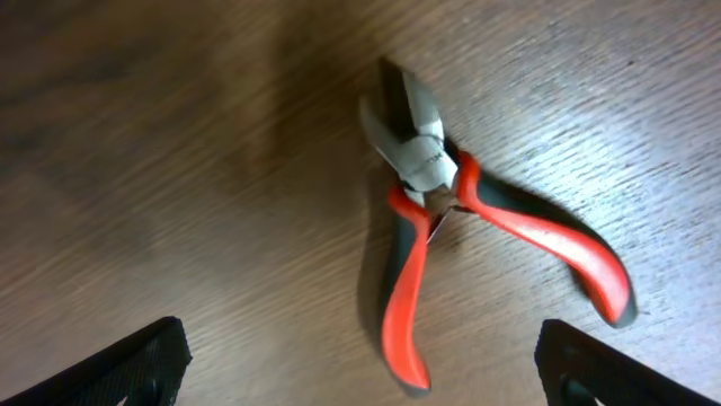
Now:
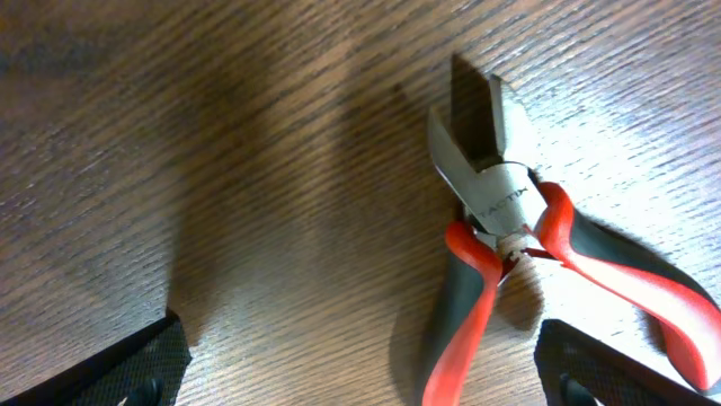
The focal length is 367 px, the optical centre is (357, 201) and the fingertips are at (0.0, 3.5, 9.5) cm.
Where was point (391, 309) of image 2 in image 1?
[354, 262]
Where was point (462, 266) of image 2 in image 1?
[399, 219]
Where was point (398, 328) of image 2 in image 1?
[362, 279]
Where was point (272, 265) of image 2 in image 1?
[258, 228]
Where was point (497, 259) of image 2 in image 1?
[425, 211]
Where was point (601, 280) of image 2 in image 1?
[510, 226]
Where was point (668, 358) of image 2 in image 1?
[590, 301]
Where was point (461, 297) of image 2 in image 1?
[402, 245]
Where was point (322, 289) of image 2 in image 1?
[296, 246]
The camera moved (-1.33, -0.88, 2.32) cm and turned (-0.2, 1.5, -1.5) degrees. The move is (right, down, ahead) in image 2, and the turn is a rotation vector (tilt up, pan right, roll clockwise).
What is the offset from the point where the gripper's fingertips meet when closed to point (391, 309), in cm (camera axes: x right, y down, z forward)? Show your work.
In image 1: (354, 262)
Lens distortion: small
Corrected for the turn = (354, 262) rotated by (0.2, -1.5, 1.5) degrees = (343, 260)
Shift in y = 260 − 309 = -49 px
Pixels from centre = 260 − 201 = 59 px
Depth = (focal length × move down − pixels from centre × move ahead) / shift = (367 × (-0.88) − 59 × 2.32) / (-49) = (-322.96 − 136.88) / (-49) = -459.84 / (-49) = 9.4 cm
Right of the camera = (x − centre x) × depth / focal length = (391 − 357) × 9.4 / 367 = 0.9 cm
Down from the camera = (y − centre y) × depth / focal length = (309 − 201) × 9.4 / 367 = 2.8 cm
Offset = (right, down, depth) − fingertips = (0.9, 2.8, 9.4) − (0.0, 3.5, 9.5) = (0.9, -0.7, -0.1) cm
Between the fingers? yes
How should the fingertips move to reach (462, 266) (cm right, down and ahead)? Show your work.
In image 1: (399, 219)
Lens distortion: small
Corrected for the turn = (399, 219) rotated by (0.2, -1.5, 1.5) degrees = (389, 219)
Shift in x = 389 − 462 = -73 px
Pixels from centre = 389 − 357 = 32 px
Depth = (focal length × move right − pixels from centre × move ahead) / shift = (367 × (-1.33) − 32 × 2.32) / (-73) = (-488.11 − 74.24) / (-73) = -562.35 / (-73) = 7.7 cm
Right of the camera = (x − centre x) × depth / focal length = (462 − 357) × 7.7 / 367 = 2.2 cm
Down from the camera = (y − centre y) × depth / focal length = (266 − 201) × 7.7 / 367 = 1.4 cm
Offset = (right, down, depth) − fingertips = (2.2, 1.4, 7.7) − (0.0, 3.5, 9.5) = (2.2, -2.1, -1.8) cm
Between the fingers? no
